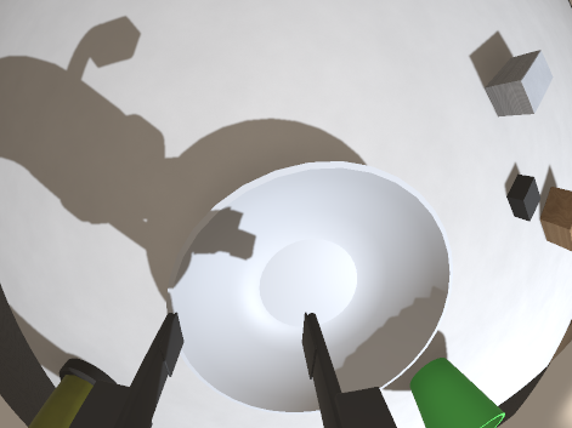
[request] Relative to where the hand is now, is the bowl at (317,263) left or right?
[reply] Right
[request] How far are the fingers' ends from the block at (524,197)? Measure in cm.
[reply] 26.8 centimetres
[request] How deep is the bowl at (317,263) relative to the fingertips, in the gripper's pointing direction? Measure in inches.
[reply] 2.3 inches
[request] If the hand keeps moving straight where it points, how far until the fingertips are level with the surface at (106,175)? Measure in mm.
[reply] 64 millimetres
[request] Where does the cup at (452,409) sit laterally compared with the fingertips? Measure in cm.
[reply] Right 18.8 centimetres
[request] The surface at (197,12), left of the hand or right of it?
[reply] Left
